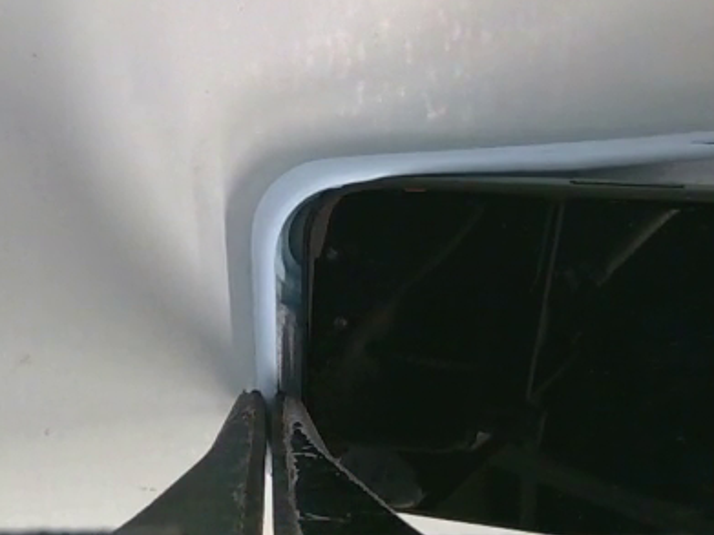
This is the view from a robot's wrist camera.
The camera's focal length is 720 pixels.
So how far away from us is pixel (13,439) in this picture? (in cm)
13.6 centimetres, roughly.
Report the point-to-point distance between pixel (353,198) and pixel (585,209). (in cm)
It comes to 4.2 centimetres.
Distance of pixel (353,198) from the lens? (in cm)
Maybe 13.0 centimetres.
How far does the camera sit from pixel (627,466)? (in cm)
It's roughly 14.5 centimetres from the lens.
Could you estimate how far pixel (408,17) is from the camera? (in cm)
Somewhere near 13.0 centimetres.
What's the distance to pixel (576,524) from the camera position? (in cm)
Around 14.7 centimetres.
the depth at pixel (59,353)? (in cm)
13.3 centimetres, roughly.
